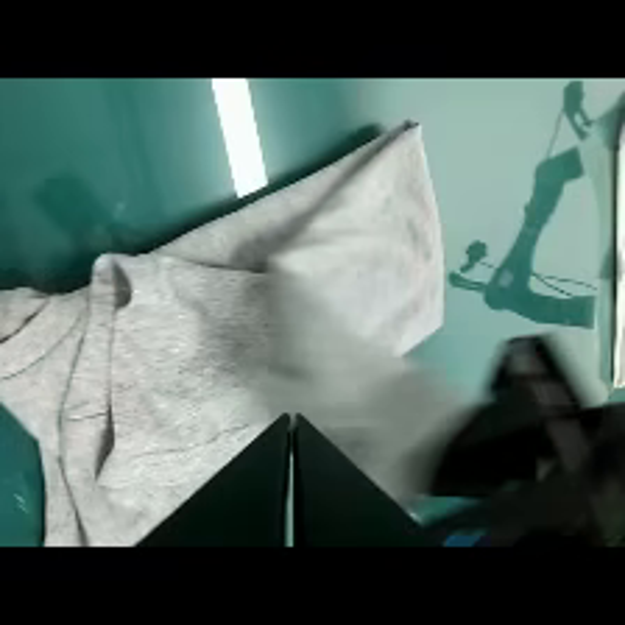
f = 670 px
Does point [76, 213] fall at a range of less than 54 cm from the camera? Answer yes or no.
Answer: yes
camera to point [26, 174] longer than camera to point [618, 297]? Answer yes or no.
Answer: no
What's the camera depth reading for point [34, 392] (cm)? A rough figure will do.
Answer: 32
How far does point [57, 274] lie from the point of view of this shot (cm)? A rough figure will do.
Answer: 32
